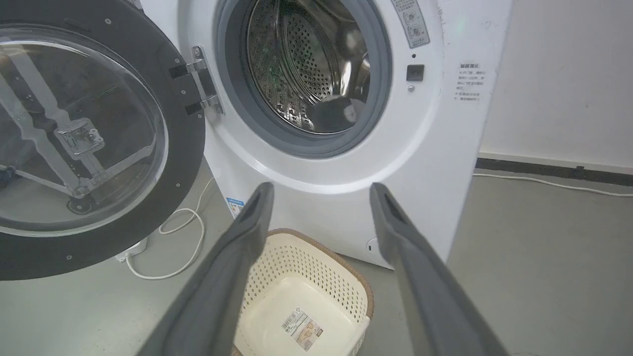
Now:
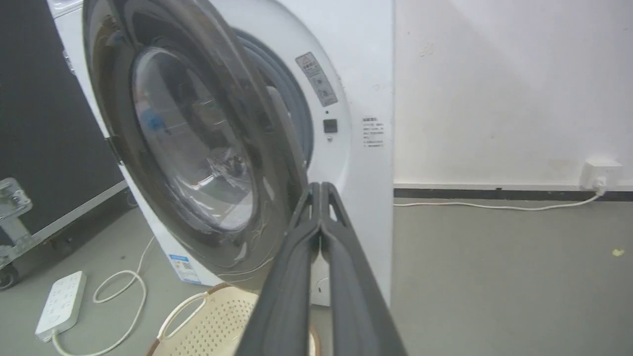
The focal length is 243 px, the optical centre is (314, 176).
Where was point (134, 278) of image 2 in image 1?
[194, 215]
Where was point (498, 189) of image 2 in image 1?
[579, 167]
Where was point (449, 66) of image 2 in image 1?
[551, 13]
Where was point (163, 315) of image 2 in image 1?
hidden
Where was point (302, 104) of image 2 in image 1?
[385, 45]
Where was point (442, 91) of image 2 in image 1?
[536, 45]
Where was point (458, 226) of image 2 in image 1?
[524, 203]
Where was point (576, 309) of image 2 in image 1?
out of view
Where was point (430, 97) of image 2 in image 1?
[520, 50]
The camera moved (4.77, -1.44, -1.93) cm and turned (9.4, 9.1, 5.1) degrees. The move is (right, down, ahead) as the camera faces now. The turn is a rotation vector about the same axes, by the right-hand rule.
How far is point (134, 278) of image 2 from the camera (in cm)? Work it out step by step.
In image 1: (194, 215)
Lens distortion: small
Without the rotation = (194, 215) rotated by (-9.4, -9.1, -5.1) degrees = (141, 278)
Shift in x = 141 − 134 = 7 px, too small to triangulate
Depth by eye ≈ 80.8 cm
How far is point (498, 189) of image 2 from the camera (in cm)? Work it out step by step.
In image 1: (579, 167)
Lens distortion: too large to triangulate
Depth by eye ≈ 86.7 cm
